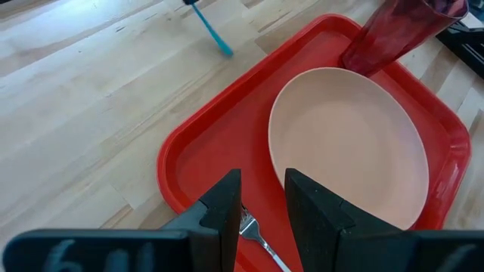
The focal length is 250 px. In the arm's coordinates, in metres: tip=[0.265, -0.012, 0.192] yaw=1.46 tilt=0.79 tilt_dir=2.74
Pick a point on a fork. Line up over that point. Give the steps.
Fork: pixel (249, 233)
Where the gripper would land: (205, 218)
Gap right in the picture ≈ 0.053 m
Gap up in the picture ≈ -0.016 m
Picture right, in the arm's axes = (cos(yaw), sin(yaw)) = (cos(1.46), sin(1.46)) = (0.111, 0.994)
Picture up, in the arm's axes = (-sin(yaw), cos(yaw)) = (-0.994, 0.111)
Move = gap right · picture right + gap up · picture up = 0.053 · (0.111, 0.994) + (-0.016) · (-0.994, 0.111) = (0.022, 0.051) m
Goal = tip + move = (0.265, -0.012) + (0.022, 0.051) = (0.287, 0.039) m
Length of the move = √(0.022² + 0.051²) = 0.056 m
Lined up before the move (within 0.02 m)? 0.056 ≥ 0.02, so no
